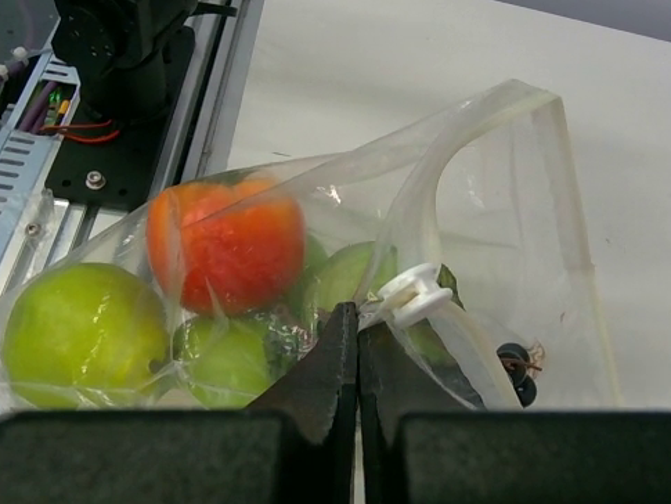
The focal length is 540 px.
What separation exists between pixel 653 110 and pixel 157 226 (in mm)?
559

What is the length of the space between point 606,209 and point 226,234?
39.1 cm

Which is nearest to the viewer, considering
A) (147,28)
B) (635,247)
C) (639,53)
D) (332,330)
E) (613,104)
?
(332,330)

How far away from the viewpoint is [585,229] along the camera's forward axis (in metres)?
0.475

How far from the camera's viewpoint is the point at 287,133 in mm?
470

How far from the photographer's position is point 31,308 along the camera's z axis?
238 mm

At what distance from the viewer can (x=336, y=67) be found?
1.709 ft

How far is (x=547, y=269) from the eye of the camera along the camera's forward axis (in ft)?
1.481

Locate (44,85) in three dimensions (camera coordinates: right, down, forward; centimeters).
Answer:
(-23.7, -13.7, 45.1)

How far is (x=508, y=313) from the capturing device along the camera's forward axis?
16.50 inches

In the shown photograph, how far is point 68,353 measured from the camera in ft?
0.756

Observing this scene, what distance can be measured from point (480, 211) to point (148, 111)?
28.6 cm

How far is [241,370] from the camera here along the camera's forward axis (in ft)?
0.790

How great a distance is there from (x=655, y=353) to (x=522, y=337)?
11.9cm

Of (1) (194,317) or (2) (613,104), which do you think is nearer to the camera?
(1) (194,317)

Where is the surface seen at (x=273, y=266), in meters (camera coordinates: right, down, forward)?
(-0.029, 0.007, 0.258)

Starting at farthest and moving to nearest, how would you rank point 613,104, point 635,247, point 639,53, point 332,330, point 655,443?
point 639,53, point 613,104, point 635,247, point 332,330, point 655,443

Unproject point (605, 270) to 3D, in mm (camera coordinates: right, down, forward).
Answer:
(235, 16, 458)

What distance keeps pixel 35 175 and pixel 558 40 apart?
0.548 metres

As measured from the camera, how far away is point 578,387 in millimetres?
399

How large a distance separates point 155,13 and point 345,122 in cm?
19.2

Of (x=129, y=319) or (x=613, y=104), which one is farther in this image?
(x=613, y=104)
